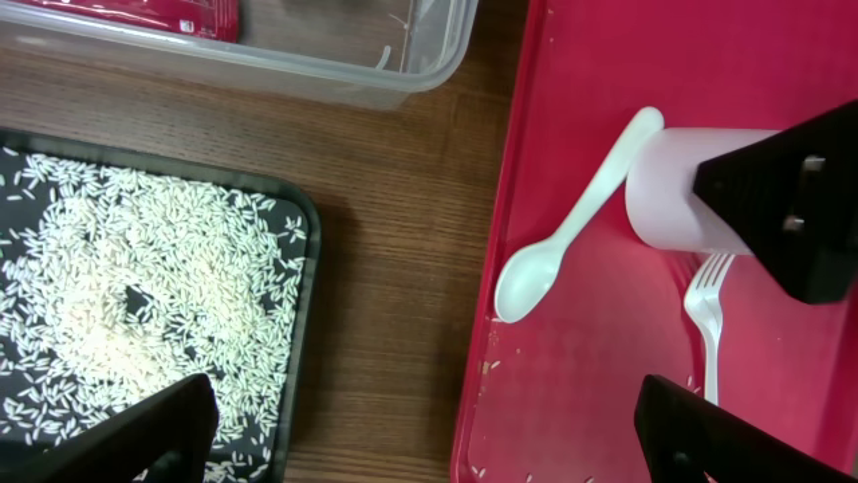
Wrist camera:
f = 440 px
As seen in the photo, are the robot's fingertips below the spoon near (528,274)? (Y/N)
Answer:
Y.
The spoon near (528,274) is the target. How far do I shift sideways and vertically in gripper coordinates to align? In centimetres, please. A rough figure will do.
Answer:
right by 6 / down by 6
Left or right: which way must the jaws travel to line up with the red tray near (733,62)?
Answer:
right
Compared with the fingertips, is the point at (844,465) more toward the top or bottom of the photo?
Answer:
Bottom.
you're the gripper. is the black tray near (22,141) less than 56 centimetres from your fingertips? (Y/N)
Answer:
Y.
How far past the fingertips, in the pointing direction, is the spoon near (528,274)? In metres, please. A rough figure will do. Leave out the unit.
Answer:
0.15
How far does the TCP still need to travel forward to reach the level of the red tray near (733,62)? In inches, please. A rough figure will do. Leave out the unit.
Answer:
9
